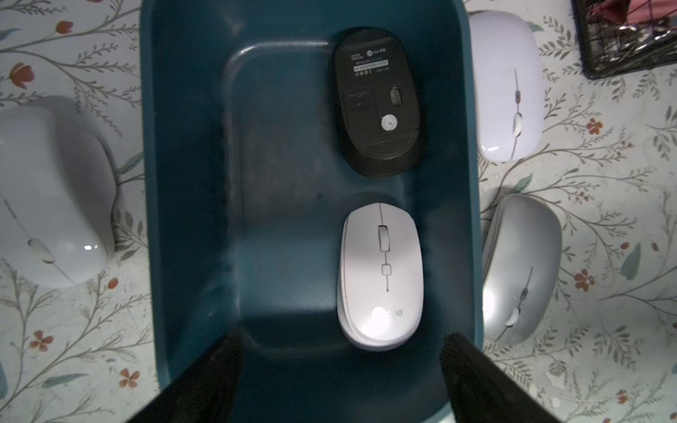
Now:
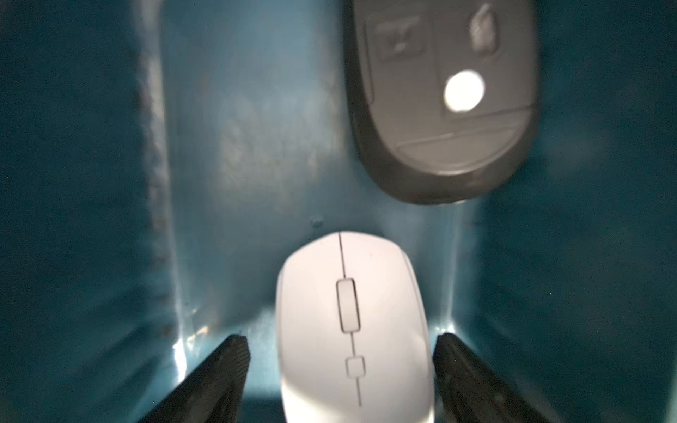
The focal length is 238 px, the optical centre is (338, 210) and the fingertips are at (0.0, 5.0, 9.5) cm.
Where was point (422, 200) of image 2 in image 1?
[377, 173]
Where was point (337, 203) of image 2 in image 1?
[332, 184]
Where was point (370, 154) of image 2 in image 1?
[349, 152]
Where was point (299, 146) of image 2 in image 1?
[309, 154]
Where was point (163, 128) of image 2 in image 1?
[233, 147]
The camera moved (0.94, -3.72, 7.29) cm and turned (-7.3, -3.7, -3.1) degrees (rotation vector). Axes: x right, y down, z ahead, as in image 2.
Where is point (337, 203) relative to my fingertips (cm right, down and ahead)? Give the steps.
Match in image 1: (332, 184)
Lens distortion: small
With the camera's turn undone = (332, 184) rotated by (7.3, 3.7, 3.1) degrees = (350, 153)
Parallax in y = 153 − 203 = -50 px
Pixels from centre = 153 − 210 = -57 px
Depth = (focal length × move down − pixels from centre × move ahead) / parallax = (238 × (-3.72) − (-57) × 7.29) / (-50) = (-885.36 − (-415.53)) / (-50) = -469.83 / (-50) = 9.4 cm
Right of the camera = (x − centre x) × depth / focal length = (337 − 338) × 9.4 / 238 = 0.0 cm
Down from the camera = (y − centre y) × depth / focal length = (203 − 210) × 9.4 / 238 = -0.3 cm
Offset = (right, down, depth) − fingertips = (0.0, -0.3, 9.4) − (0.0, 5.0, 9.5) = (0.0, -5.3, -0.1) cm
Would closing now pinch that exact spot? no
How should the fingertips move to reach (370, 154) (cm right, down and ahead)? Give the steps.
Match in image 1: (349, 152)
Lens distortion: small, but non-square pixels can throw off triangulation
Estimated depth ≈ 7.6 cm
Right of the camera = (x − centre x) × depth / focal length = (370 − 338) × 7.6 / 238 = 1.0 cm
Down from the camera = (y − centre y) × depth / focal length = (154 − 210) × 7.6 / 238 = -1.8 cm
Offset = (right, down, depth) − fingertips = (1.0, -1.8, 7.6) − (0.0, 5.0, 9.5) = (1.0, -6.8, -1.9) cm
Would closing now pinch that exact spot? no
